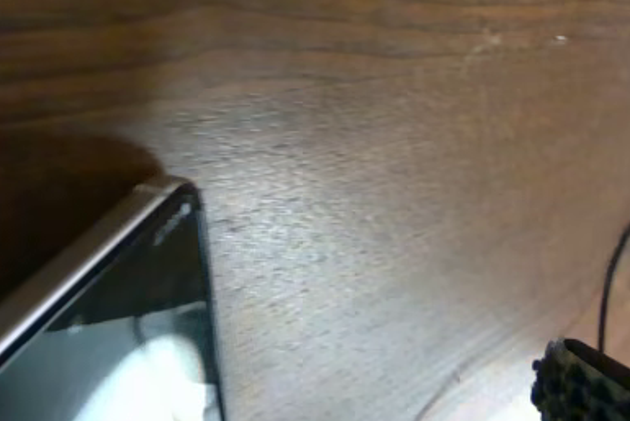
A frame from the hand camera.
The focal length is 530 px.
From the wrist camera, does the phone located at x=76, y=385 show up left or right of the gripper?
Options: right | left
left
